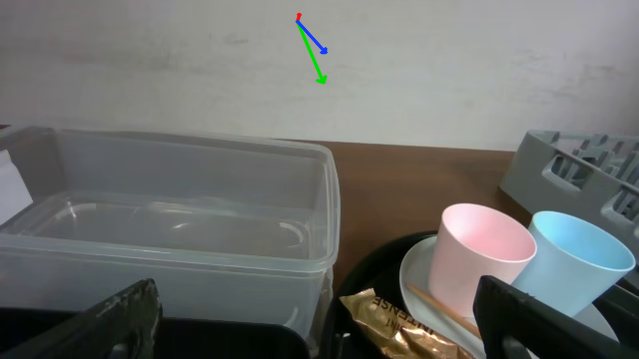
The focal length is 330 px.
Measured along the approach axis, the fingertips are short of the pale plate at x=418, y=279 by 7 inches.
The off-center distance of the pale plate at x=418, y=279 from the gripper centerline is 4 inches right.
